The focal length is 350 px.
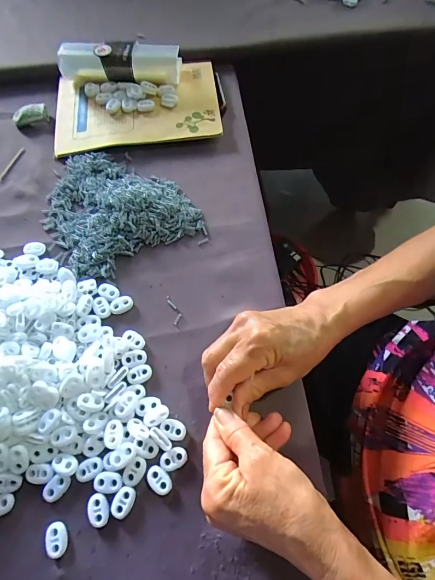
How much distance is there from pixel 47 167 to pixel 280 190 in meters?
0.734

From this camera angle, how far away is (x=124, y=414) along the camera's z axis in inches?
11.67

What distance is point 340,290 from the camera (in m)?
0.312

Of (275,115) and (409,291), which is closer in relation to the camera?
(409,291)

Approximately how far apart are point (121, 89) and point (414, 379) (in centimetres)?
46.6

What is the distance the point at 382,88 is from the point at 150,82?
0.341 m

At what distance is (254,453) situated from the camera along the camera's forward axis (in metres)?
0.237

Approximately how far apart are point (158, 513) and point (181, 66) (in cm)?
51.6

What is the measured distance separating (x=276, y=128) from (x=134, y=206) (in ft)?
1.268

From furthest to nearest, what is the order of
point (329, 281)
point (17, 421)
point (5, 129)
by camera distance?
point (329, 281), point (5, 129), point (17, 421)

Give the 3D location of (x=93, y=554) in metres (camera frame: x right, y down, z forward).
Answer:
(-0.094, 0.199, 0.268)

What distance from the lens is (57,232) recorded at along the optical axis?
1.248 ft

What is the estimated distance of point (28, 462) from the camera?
0.287 metres

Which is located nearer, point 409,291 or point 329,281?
point 409,291

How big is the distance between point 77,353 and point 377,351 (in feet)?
1.080

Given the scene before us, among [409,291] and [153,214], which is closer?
[409,291]

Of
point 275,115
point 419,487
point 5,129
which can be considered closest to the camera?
point 419,487

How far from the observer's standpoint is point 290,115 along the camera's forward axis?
594mm

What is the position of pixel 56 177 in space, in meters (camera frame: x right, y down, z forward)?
(-0.193, -0.135, 0.412)

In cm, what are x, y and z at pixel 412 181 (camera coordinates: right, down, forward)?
(45.5, -25.4, 81.8)

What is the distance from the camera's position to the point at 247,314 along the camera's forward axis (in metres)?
0.281

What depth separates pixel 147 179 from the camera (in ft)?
1.331

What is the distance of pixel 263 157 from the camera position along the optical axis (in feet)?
2.352
